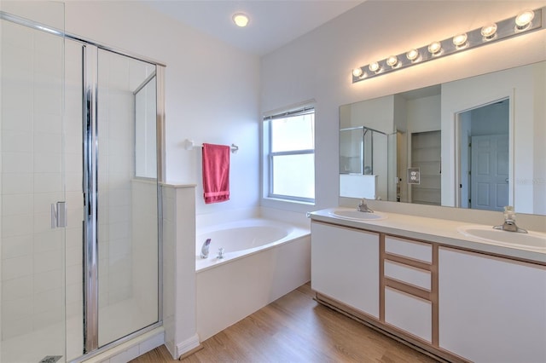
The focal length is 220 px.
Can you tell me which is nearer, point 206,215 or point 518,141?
point 518,141

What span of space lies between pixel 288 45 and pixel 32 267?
3.24 meters

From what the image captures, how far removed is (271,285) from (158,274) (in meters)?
0.98

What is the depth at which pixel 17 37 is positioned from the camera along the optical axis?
4.51 ft

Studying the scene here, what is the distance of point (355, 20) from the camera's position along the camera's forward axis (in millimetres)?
2191

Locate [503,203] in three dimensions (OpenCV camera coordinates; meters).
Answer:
(1.55, 0.15, 1.48)

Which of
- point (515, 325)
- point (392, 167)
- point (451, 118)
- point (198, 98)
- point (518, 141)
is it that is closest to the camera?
point (515, 325)

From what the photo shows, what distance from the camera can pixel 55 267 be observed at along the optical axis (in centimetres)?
153

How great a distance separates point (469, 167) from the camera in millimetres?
1621

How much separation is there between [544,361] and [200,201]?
276cm

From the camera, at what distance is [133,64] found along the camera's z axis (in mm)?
1704

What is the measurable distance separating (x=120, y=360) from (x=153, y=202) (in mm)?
1004

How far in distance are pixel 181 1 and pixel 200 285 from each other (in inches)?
98.5

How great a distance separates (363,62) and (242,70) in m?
1.58

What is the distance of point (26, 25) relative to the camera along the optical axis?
4.47 ft

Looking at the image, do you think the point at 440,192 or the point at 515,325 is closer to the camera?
the point at 515,325

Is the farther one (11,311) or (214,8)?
(214,8)

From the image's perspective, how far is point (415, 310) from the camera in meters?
1.41

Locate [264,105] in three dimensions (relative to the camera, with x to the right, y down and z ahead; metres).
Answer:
(-0.13, -1.10, 3.17)

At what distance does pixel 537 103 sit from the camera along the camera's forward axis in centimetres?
136

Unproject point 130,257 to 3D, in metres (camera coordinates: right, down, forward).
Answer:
(-1.14, 0.61, 1.77)

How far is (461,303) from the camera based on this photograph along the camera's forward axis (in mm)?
1241

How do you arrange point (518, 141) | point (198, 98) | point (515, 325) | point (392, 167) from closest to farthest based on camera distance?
point (515, 325) → point (518, 141) → point (392, 167) → point (198, 98)
